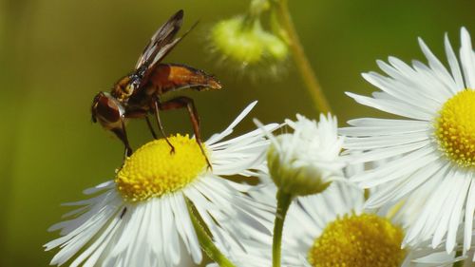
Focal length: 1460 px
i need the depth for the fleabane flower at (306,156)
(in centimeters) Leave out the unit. 10.1
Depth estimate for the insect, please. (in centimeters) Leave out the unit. 11.9
